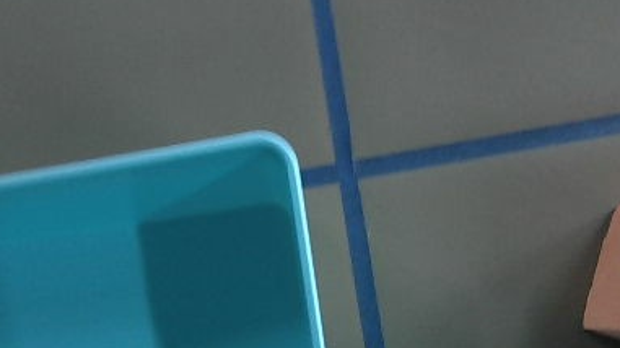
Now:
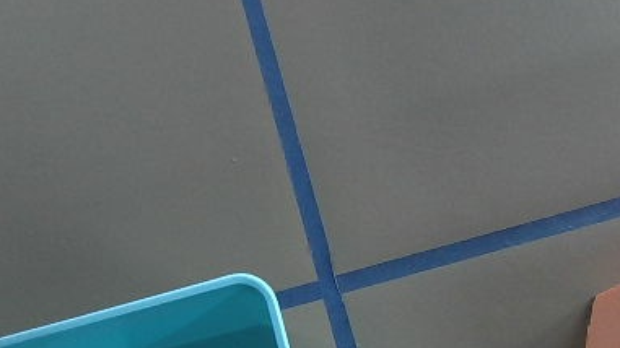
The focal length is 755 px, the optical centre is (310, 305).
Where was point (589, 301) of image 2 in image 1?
[609, 212]
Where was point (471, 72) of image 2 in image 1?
out of view
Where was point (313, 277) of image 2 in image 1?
[330, 159]
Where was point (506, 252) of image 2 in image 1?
[531, 154]
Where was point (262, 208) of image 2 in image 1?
[284, 83]
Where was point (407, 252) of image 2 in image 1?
[429, 144]
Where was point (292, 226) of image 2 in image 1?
[313, 105]
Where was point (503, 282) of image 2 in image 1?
[524, 184]
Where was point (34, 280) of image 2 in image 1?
[42, 136]
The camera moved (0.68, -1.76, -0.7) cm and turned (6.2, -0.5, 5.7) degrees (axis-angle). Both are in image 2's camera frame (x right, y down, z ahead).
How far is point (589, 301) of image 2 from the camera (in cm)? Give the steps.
Match in image 1: (609, 212)
Lens distortion: small
Corrected for the turn = (609, 212) rotated by (-6.2, 0.5, -5.7) degrees = (607, 265)
Shift in y = 265 - 301 = -36 px
Pixels from centre = 265 - 305 = -40 px
Depth = (focal length * move down - pixels from centre * move ahead) / shift = (755 * (-1.76) - (-40) * (-0.7)) / (-36) = (-1328.8 - 28) / (-36) = -1356.8 / (-36) = 37.7 cm
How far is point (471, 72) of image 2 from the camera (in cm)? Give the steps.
Match in image 1: out of view, so can't triangulate
Depth: about 40.0 cm
